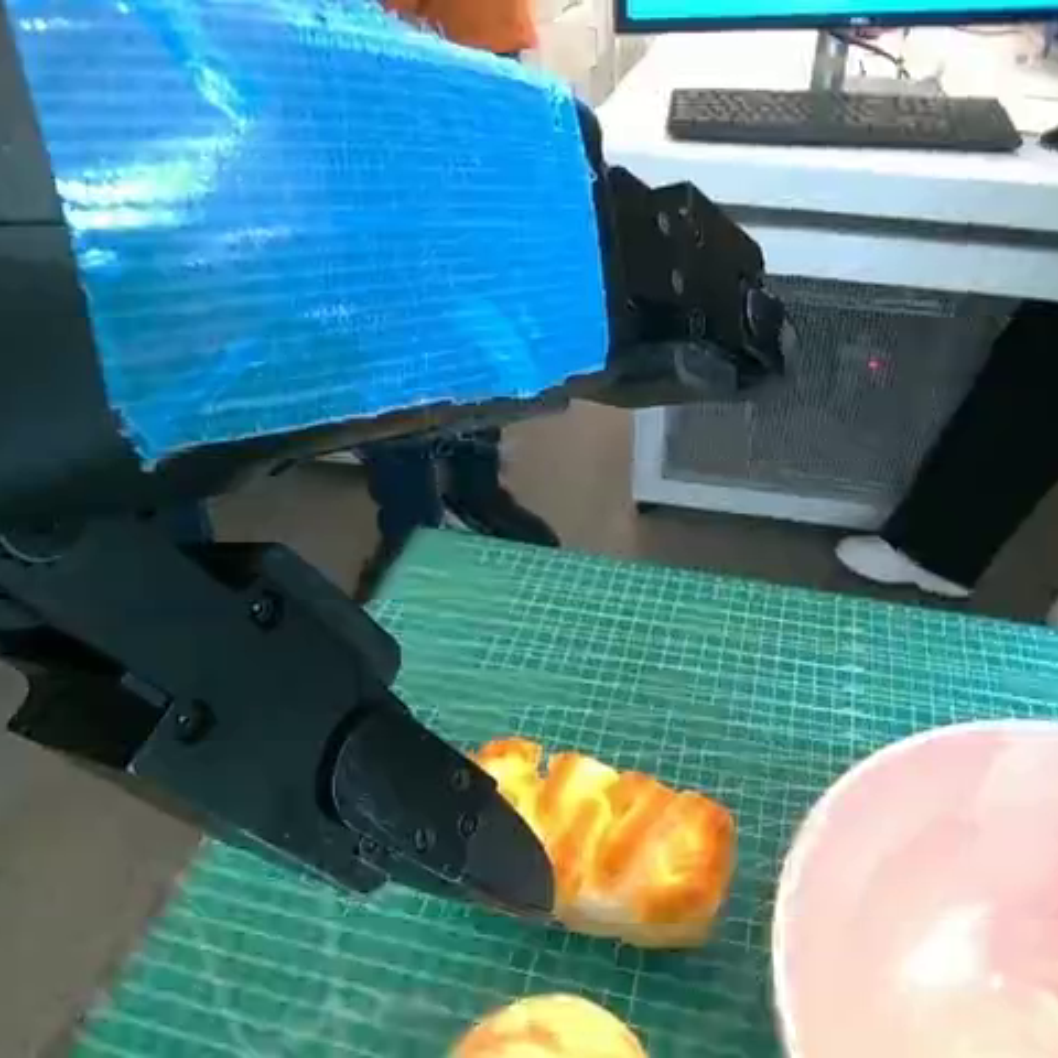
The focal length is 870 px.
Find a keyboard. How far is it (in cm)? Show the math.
Position in the image: (849, 120)
Opposite edges: (669, 112), (1012, 125)
Size in pixels = √((1012 - 669)² + (125 - 112)²) = 343 px
Physical size ≈ 41.9 cm
Depth = focal length · physical size / size in pixels = 870 · 41.9 / 343 = 106.3 cm
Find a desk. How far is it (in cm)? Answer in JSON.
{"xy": [948, 164], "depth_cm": 97.8}
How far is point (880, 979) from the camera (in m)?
0.294
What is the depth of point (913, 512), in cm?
142.0
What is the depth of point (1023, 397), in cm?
119.6
